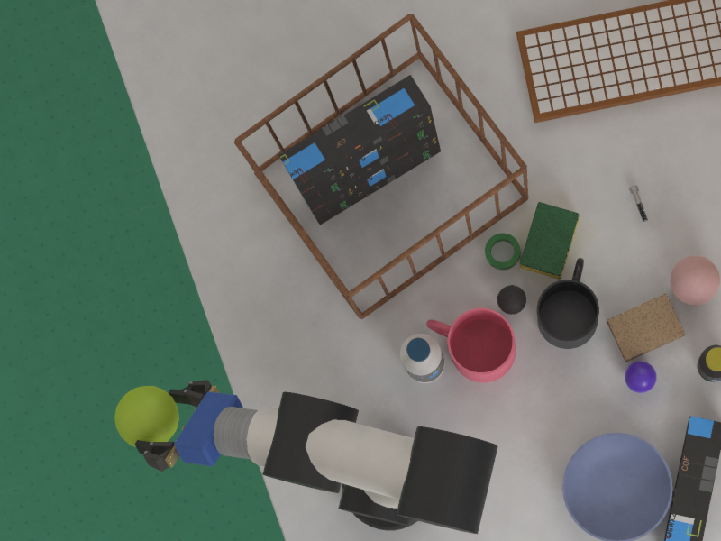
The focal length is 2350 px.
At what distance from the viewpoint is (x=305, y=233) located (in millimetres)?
3024

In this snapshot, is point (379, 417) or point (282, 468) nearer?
point (282, 468)

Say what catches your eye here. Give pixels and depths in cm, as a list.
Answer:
- mug (479, 343): 320.0 cm

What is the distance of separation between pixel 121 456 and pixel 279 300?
88.5cm

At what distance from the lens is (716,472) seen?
311.6 centimetres

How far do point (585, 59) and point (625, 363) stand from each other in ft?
1.390

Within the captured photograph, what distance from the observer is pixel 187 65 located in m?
3.295

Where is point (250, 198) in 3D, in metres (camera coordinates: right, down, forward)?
(-0.153, -0.100, 3.260)

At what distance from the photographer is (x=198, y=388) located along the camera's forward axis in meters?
3.020

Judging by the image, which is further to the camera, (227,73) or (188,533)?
(188,533)

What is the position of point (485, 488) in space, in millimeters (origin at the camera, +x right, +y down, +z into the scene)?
(144, 250, 2698)

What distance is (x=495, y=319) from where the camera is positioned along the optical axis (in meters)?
3.172

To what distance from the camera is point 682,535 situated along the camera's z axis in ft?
10.192

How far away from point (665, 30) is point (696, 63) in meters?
0.063

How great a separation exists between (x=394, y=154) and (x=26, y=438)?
120.8cm

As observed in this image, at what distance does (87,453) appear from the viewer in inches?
158.52

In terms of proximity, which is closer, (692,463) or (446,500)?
(446,500)

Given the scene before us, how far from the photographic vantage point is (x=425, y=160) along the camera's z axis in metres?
3.242
